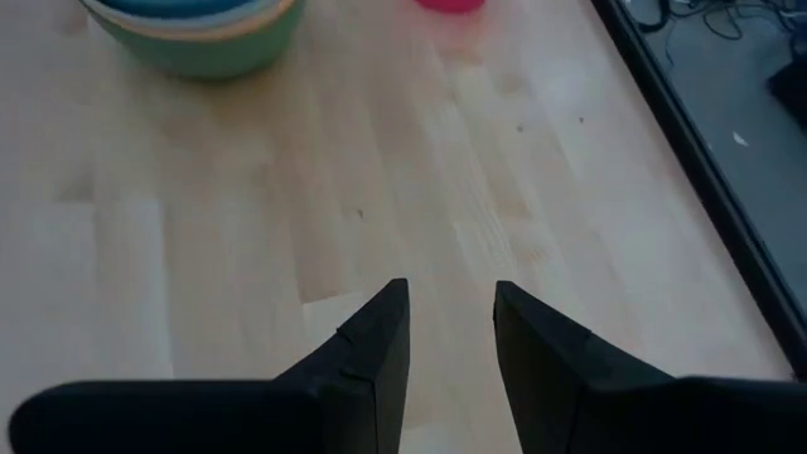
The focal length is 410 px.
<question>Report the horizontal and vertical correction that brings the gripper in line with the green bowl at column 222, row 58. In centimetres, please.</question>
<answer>Go 15.0 centimetres left and 6.8 centimetres up.</answer>
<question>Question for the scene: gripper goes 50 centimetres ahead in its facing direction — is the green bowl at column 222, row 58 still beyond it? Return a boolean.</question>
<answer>false</answer>
